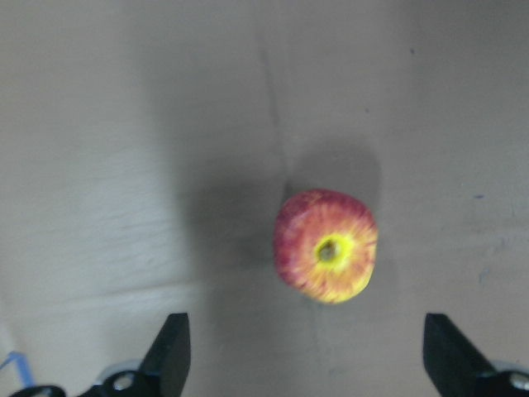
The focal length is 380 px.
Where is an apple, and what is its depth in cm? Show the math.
Position in the image: (326, 231)
Opposite edges: (317, 299), (331, 190)
Apparent span = √((331 - 317)² + (299 - 190)²) = 110 px
Real span ≈ 7.6 cm
Depth = focal length × real span / apparent span = 380 × 7.6 / 110 = 26.3 cm
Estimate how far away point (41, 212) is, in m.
0.304
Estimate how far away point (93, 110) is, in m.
0.290
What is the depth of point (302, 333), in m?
0.327
